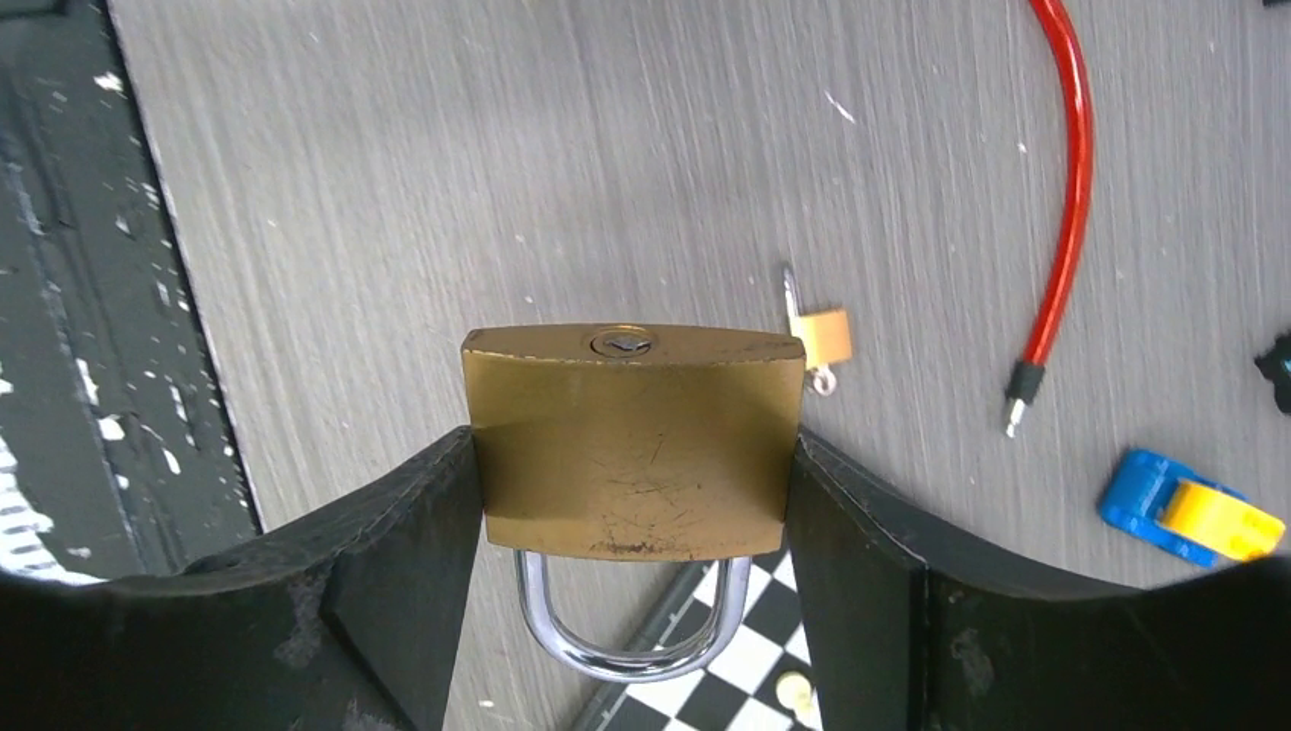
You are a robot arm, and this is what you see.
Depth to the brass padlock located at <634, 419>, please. 12.6 cm or so.
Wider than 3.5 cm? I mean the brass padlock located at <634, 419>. yes
